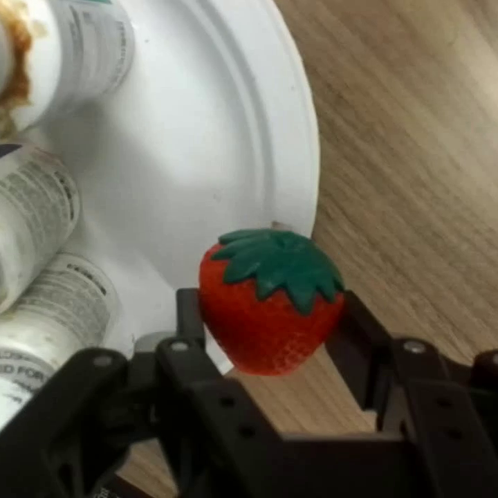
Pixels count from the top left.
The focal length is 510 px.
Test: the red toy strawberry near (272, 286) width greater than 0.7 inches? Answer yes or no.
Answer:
Yes.
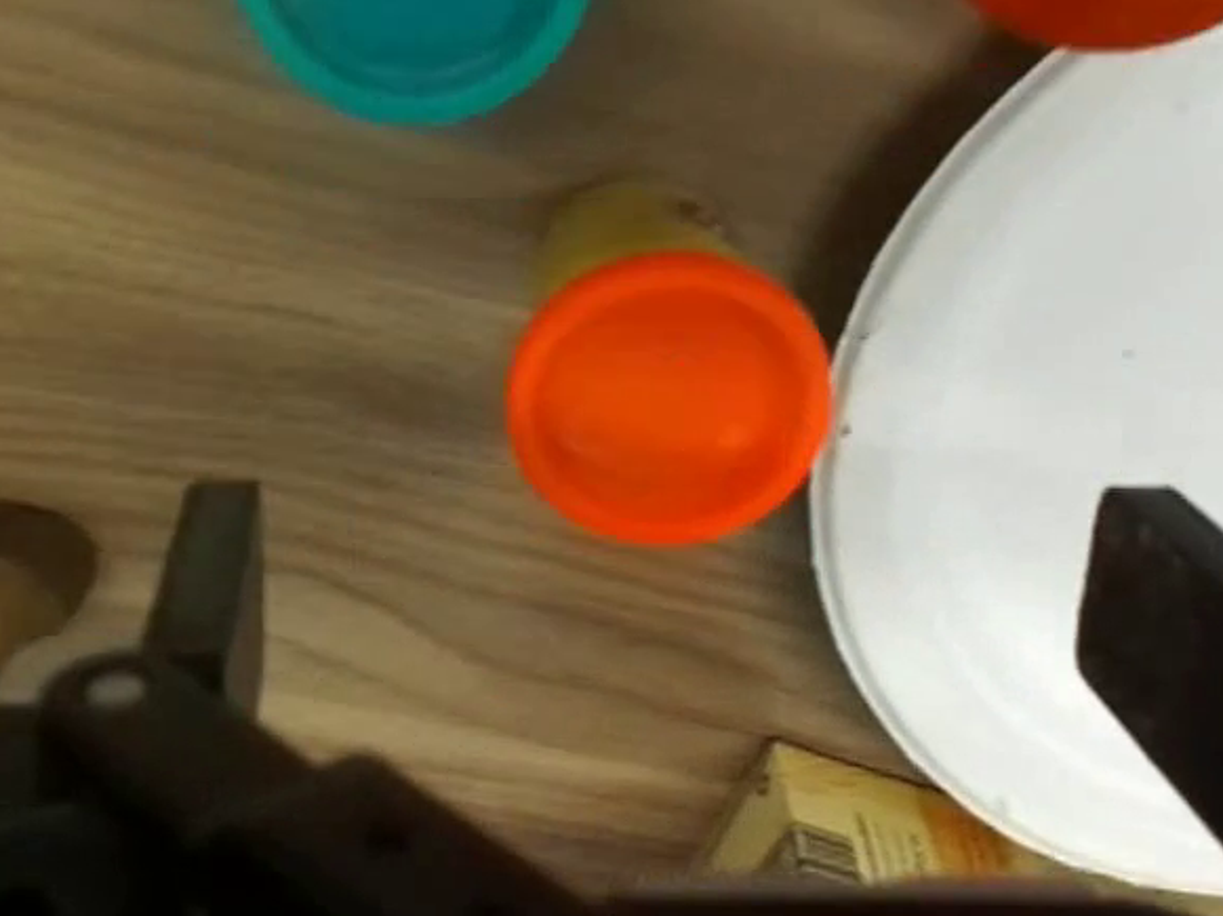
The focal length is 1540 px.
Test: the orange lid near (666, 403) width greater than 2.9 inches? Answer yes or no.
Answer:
No.
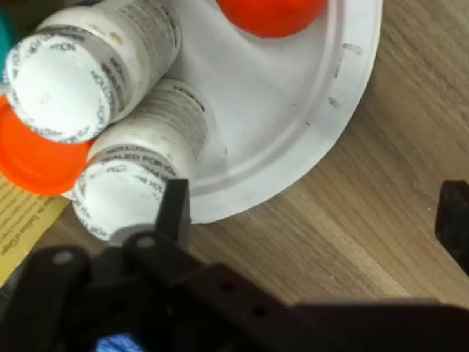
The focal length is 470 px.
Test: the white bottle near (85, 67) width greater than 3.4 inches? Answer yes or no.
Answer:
No.
